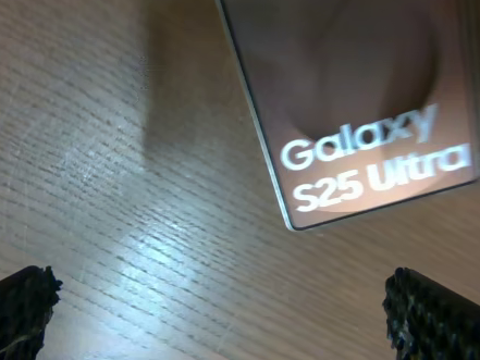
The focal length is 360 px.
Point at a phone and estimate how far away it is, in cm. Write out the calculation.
Location: (353, 38)
Edges: (248, 99), (474, 84)
Size in the image = sqrt((474 - 248)^2 + (99 - 84)^2) = 226 px
Physical size ≈ 8.1 cm
Distance = focal length * physical size / size in the image = 360 * 8.1 / 226 = 12.9 cm
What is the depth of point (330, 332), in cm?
17.5
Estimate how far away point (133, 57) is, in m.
0.130
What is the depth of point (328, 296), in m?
0.168
